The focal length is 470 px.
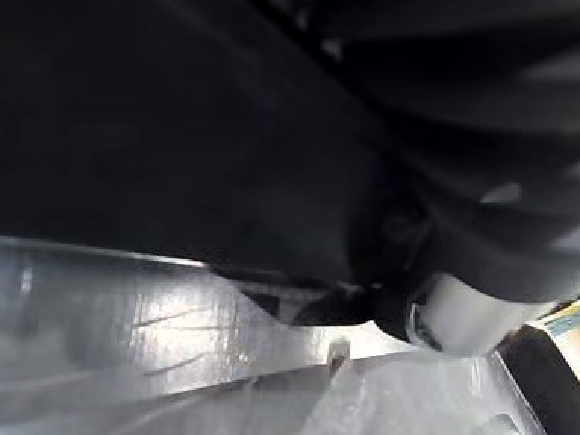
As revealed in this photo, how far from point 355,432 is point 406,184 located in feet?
0.21

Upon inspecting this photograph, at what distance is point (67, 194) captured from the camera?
0.227ft

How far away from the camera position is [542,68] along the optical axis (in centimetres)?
7.1

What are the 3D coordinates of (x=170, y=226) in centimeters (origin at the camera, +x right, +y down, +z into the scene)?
(-2.1, 0.2, 8.1)

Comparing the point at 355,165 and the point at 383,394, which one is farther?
the point at 383,394

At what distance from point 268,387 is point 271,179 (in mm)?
46

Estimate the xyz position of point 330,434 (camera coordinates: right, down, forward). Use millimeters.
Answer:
(10, 52, 110)

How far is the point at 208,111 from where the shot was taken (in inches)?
2.83

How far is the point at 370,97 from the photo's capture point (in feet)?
0.26

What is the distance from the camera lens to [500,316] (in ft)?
0.35

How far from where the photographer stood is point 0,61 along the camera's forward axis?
0.06 meters

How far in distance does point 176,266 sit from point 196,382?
0.076 ft

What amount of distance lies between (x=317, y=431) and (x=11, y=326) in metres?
0.07

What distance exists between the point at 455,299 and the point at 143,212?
0.07 metres

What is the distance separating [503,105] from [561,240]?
0.03 meters

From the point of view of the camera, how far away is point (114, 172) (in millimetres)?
71

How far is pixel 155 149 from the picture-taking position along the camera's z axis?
7.2cm

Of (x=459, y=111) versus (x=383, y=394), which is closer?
(x=459, y=111)

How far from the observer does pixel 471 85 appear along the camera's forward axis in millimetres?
73

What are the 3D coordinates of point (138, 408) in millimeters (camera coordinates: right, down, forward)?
(-26, 32, 74)
